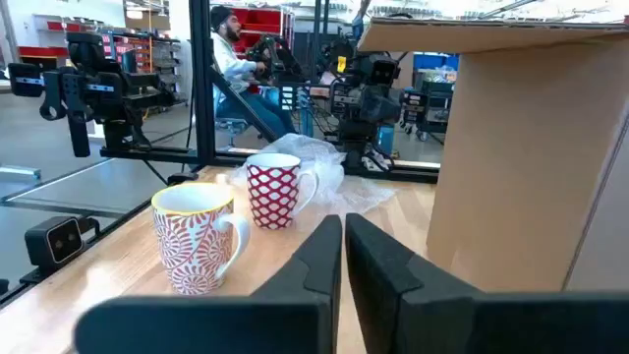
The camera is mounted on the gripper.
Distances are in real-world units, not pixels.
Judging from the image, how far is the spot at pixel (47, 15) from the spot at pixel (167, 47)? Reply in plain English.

I get 46.8 inches.

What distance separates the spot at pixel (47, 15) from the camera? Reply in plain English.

134.7 inches.

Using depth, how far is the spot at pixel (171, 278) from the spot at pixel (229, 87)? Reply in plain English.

20.3 inches

